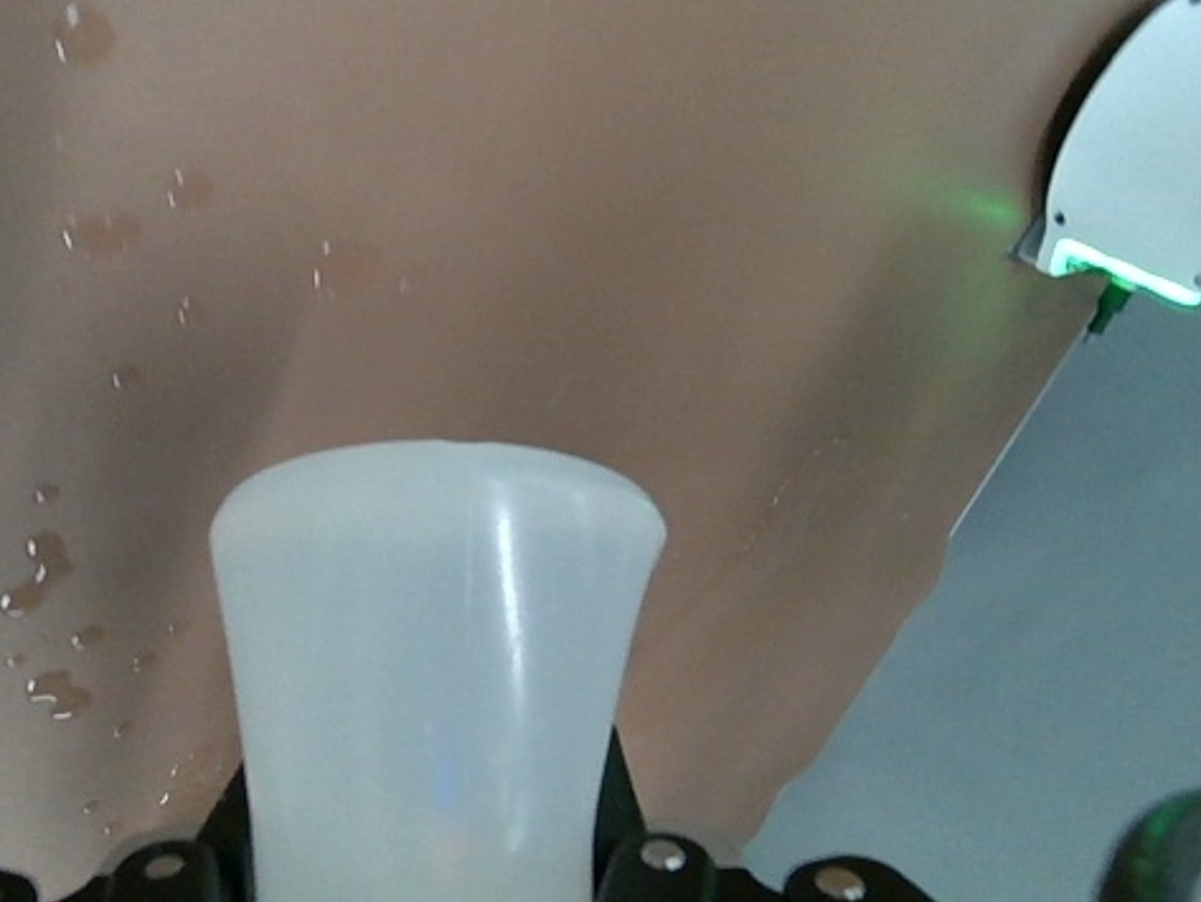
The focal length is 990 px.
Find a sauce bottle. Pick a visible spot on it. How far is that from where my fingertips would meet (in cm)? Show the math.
Where the fingertips would meet: pixel (439, 766), depth ≈ 16.4 cm
Sauce bottle: pixel (435, 682), depth ≈ 12.7 cm
Forward = object depth - fingertip depth = 12.7 - 16.4 = -3.7 cm
Right of the fingertips ≈ 0.2 cm
Down from the fingertips ≈ -2.4 cm
Straight-line distance = sqrt(forward^2 + right^2 + down^2) = sqrt((-3.7)^2 + 0.2^2 + (-2.4)^2) = 4.4 cm
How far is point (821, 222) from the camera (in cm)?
44.8
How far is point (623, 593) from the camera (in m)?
0.144
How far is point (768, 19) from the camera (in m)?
0.357
